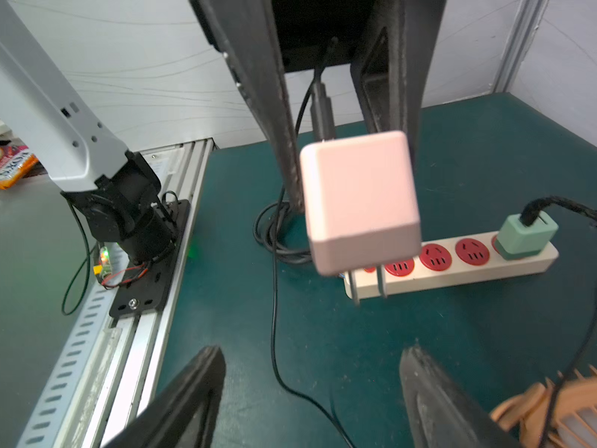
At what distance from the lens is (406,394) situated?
8.1cm

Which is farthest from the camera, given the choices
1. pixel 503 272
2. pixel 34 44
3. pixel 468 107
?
pixel 468 107

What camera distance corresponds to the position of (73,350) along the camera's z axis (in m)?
0.326

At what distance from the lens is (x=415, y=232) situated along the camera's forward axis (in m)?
0.078

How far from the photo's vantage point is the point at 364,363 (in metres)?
0.272

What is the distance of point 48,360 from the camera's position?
0.322m

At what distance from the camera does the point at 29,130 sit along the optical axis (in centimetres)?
23.7

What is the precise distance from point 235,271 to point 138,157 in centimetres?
18.4

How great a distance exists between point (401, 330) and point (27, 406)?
42.5 centimetres

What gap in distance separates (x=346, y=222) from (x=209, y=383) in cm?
6.6

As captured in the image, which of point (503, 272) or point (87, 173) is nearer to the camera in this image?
point (87, 173)

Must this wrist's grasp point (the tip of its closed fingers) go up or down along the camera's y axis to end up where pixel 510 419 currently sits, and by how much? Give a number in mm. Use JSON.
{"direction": "down", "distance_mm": 82}

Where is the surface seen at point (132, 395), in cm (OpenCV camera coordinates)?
(-18.1, 17.4, 28.3)

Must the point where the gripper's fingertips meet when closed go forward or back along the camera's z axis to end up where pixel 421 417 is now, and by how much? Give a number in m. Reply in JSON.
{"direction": "back", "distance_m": 0.022}

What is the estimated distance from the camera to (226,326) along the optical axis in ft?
1.047

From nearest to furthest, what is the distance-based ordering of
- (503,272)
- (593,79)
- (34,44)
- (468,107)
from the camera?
1. (34,44)
2. (503,272)
3. (593,79)
4. (468,107)

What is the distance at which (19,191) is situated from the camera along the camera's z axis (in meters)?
0.589

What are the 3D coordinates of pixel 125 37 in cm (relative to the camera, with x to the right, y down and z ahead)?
(-33.3, -33.5, 48.6)

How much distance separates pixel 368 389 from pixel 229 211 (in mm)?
333

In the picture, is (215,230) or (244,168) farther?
(244,168)

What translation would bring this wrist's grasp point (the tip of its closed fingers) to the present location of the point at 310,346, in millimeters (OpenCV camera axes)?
(11, 82, 194)

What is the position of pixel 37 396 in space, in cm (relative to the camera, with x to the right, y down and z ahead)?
(-29.4, 18.1, 29.6)

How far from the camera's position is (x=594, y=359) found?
0.248m

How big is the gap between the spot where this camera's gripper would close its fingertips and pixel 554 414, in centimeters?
18.4

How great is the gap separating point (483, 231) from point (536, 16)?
0.492 m

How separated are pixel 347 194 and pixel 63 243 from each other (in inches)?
22.91
